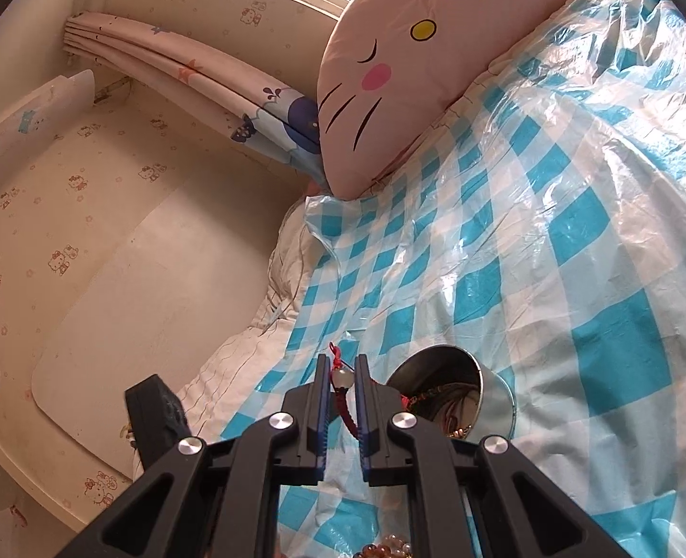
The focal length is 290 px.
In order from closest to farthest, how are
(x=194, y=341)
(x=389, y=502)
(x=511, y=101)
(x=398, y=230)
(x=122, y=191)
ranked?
(x=389, y=502) < (x=511, y=101) < (x=398, y=230) < (x=194, y=341) < (x=122, y=191)

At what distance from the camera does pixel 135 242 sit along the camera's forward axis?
83.3 cm

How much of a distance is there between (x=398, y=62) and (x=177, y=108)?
1.11 meters

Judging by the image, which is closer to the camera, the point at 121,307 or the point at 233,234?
the point at 121,307

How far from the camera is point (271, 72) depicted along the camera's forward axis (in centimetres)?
90.8

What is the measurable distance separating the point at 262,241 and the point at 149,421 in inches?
39.87

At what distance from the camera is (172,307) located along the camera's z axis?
81.4cm

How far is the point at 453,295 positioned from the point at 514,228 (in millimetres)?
91

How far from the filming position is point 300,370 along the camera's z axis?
0.49 m

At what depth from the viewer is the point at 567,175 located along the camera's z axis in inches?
7.81

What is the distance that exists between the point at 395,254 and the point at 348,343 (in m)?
0.19

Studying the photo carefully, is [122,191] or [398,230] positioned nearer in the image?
[398,230]

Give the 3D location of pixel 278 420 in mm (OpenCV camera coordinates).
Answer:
(-18, 40, 76)

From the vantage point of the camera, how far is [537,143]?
0.903 ft

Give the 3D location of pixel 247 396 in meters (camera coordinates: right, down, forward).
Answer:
(-0.174, 0.213, 0.486)

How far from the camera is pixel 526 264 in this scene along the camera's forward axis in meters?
0.21

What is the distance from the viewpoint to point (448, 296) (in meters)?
0.28
